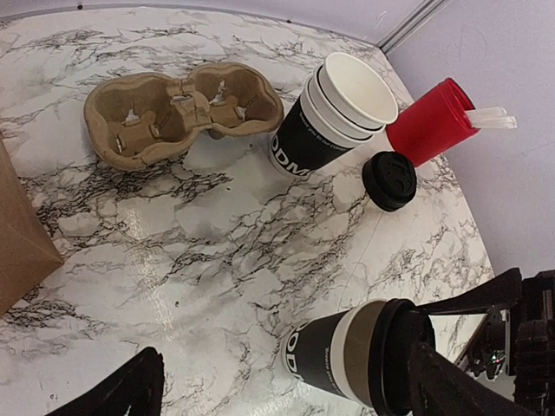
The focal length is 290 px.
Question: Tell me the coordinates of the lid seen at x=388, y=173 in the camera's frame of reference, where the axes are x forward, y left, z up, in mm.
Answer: [402, -152, 58]

